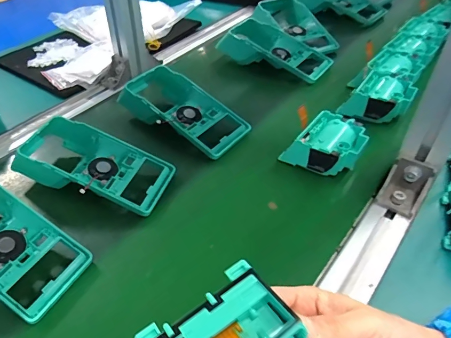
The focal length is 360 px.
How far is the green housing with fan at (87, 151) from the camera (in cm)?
42.8
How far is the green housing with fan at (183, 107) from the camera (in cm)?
50.5
